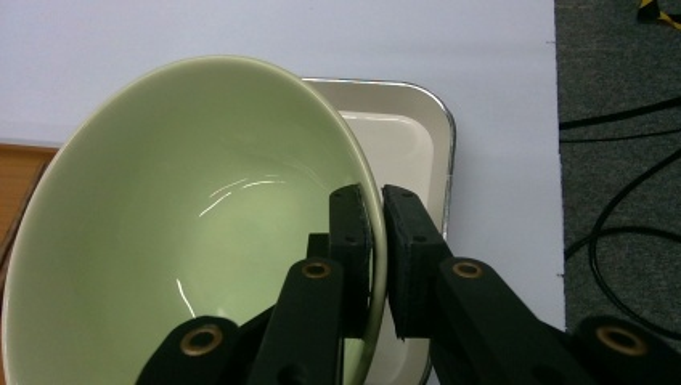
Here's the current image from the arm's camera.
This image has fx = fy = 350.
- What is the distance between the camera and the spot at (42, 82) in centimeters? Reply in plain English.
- The depth is 25 centimetres.
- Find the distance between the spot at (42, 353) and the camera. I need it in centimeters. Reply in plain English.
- Roughly 9 centimetres from the viewpoint.
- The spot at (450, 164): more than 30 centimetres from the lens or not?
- No
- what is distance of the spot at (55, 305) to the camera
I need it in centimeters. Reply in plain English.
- I'd estimate 9 centimetres.
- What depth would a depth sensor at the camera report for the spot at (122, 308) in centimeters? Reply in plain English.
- Its depth is about 11 centimetres.
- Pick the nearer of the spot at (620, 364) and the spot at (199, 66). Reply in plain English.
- Pretty sure it's the spot at (620, 364).
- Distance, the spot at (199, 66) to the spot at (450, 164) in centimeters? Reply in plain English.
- It comes to 11 centimetres.
